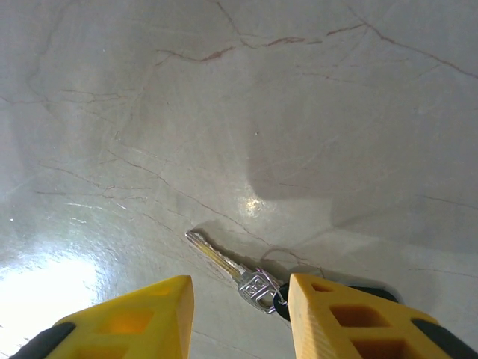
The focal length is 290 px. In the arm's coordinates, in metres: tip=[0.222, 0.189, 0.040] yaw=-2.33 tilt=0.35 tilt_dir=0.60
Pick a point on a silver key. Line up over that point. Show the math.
Silver key: pixel (258, 287)
Spot straight below the gripper: (266, 237)
Gap right in the image ≈ -0.004 m
Gap up in the image ≈ -0.028 m
Image right, in the arm's axes = (cos(yaw), sin(yaw)) = (cos(-2.33), sin(-2.33)) = (-0.688, -0.725)
Image up, in the arm's axes = (-sin(yaw), cos(yaw)) = (0.725, -0.688)
Move = gap right * image right + gap up * image up = -0.004 * (-0.688, -0.725) + (-0.028) * (0.725, -0.688) = (-0.018, 0.022) m
New position = tip + move = (0.222, 0.189) + (-0.018, 0.022) = (0.204, 0.211) m
Distance to move = sqrt((-0.018)^2 + 0.022^2) = 0.028 m
Lined up to begin with (within 0.02 m)? 0.028 >= 0.02, so no
